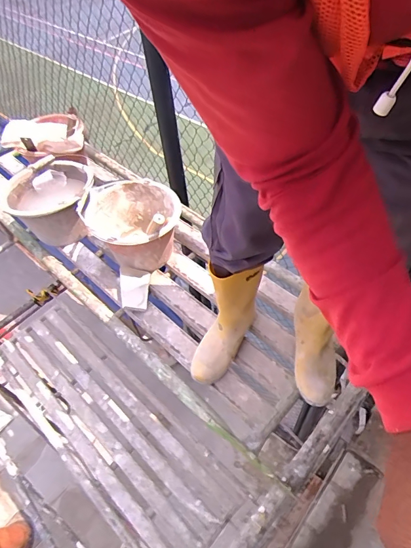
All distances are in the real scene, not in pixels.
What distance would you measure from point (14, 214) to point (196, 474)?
129.1cm

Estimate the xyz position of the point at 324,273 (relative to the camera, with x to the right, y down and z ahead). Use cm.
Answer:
(10.0, -0.1, 31.0)

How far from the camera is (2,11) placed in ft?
7.136

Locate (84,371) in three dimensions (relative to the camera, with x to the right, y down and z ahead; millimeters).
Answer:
(-650, 524, 2053)

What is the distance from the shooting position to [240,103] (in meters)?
0.266

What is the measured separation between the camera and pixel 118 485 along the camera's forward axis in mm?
1664

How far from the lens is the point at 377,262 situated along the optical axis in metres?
0.294

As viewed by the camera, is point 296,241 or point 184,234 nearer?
point 296,241

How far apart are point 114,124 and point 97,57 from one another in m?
0.310

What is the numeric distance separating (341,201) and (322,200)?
0.053ft

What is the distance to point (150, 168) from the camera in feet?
6.475

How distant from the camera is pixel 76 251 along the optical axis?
4.235ft

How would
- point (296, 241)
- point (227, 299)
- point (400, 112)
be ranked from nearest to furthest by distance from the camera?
1. point (296, 241)
2. point (400, 112)
3. point (227, 299)

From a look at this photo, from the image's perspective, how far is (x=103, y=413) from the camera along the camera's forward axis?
1859 millimetres

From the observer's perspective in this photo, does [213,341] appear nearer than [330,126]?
No

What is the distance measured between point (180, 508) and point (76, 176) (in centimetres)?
137.0

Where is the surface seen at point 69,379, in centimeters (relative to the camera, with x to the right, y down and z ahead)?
(-71.6, 55.6, 201.8)

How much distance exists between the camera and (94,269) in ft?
3.994

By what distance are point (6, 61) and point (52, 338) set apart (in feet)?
5.659

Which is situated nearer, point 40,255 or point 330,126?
point 330,126

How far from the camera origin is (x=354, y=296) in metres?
0.293

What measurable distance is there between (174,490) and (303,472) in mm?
967

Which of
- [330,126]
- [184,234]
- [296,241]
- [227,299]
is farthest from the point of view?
[184,234]
